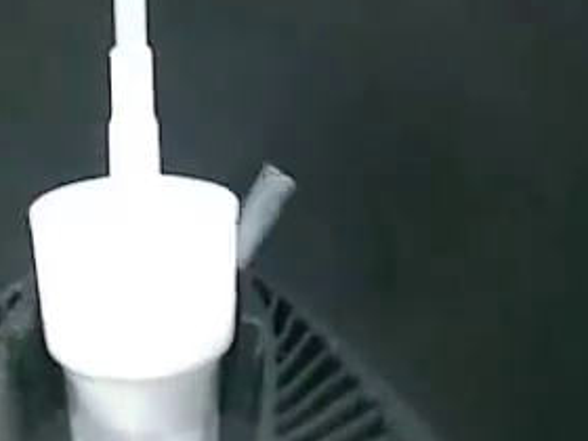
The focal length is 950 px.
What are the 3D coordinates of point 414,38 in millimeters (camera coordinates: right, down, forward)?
(29, -43, 230)

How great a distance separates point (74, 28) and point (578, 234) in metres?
0.126

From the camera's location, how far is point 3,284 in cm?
21.1

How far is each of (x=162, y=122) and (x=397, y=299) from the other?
68 millimetres

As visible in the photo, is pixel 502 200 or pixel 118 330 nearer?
pixel 118 330

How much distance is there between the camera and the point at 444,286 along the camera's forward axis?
0.718 feet

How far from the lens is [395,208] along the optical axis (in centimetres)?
22.2

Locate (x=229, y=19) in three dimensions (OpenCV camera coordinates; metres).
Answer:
(-0.015, -0.049, 0.228)

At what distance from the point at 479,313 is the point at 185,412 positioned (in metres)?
0.114

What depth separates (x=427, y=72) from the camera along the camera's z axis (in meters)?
0.228

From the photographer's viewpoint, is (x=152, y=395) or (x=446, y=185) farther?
(x=446, y=185)

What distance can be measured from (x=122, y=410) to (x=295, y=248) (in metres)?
0.107

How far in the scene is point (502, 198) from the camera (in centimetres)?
22.4

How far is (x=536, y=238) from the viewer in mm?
222

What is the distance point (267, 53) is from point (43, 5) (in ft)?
0.185

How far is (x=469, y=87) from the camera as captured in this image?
0.228 meters

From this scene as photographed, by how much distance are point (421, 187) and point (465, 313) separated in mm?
30

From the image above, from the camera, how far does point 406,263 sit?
0.220 m

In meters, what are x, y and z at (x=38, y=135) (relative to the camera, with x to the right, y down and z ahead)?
(-0.060, -0.020, 0.220)

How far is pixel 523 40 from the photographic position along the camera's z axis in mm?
231
